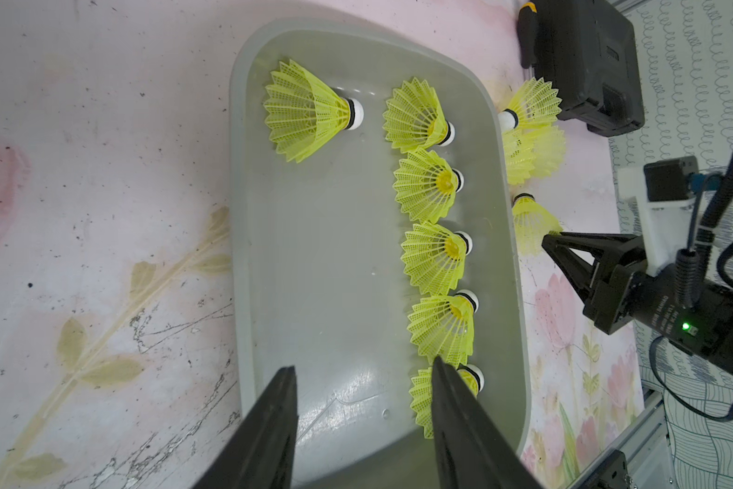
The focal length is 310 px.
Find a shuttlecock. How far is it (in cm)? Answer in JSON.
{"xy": [308, 112], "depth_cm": 22.5}
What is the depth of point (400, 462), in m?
0.274
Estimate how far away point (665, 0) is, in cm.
59.0
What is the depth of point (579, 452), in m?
0.440
